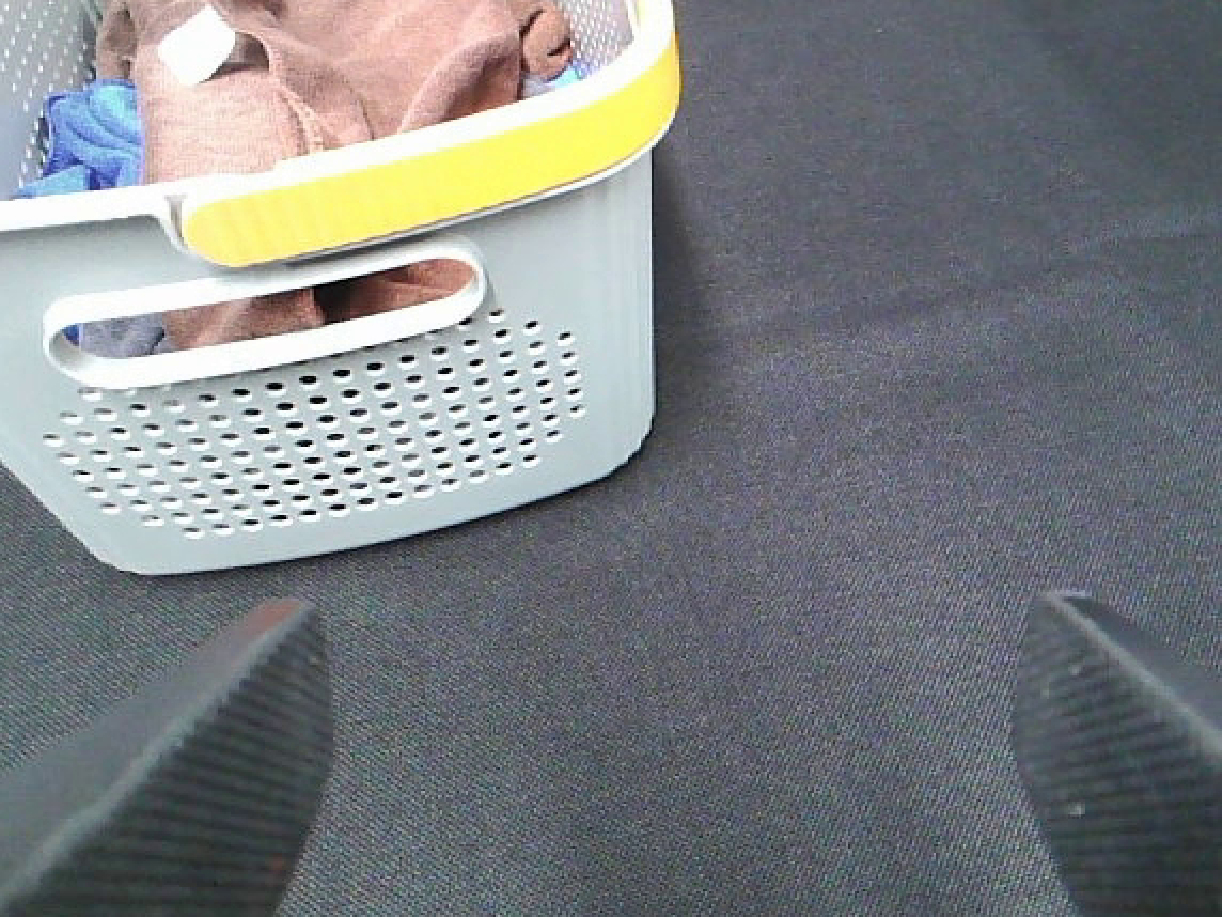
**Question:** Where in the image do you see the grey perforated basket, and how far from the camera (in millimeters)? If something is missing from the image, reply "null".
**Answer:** 353,445, 367 millimetres

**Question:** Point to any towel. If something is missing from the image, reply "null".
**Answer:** 218,133

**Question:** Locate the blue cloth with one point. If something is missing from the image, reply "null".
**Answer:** 88,133

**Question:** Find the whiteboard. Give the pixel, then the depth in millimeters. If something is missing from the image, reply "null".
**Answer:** null

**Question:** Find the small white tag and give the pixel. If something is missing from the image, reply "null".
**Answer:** 191,52

